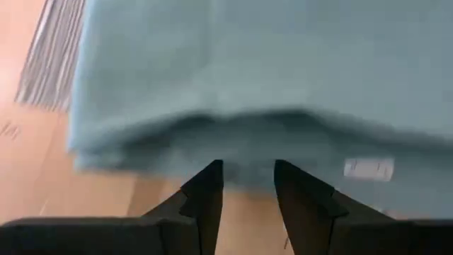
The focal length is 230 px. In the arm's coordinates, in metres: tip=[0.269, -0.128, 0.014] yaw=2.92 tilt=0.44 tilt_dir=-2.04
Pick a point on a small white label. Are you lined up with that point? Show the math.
Small white label: at (373, 169)
Spot straight below the gripper: (244, 167)
Gap right in the image ≈ 0.067 m
Gap up in the image ≈ -0.001 m
Image right, in the arm's axes = (cos(yaw), sin(yaw)) = (cos(2.92), sin(2.92)) = (-0.976, 0.220)
Image up, in the arm's axes = (-sin(yaw), cos(yaw)) = (-0.220, -0.976)
Move = gap right × image right + gap up × image up = 0.067 × (-0.976, 0.220) + (-0.001) × (-0.220, -0.976) = (-0.065, 0.016) m
Target = tip + move = (0.269, -0.128) + (-0.065, 0.016) = (0.204, -0.112) m
Distance to move = √((-0.065)² + 0.016²) = 0.067 m
Lined up (within 0.02 m)? 0.067 ≥ 0.02, so no
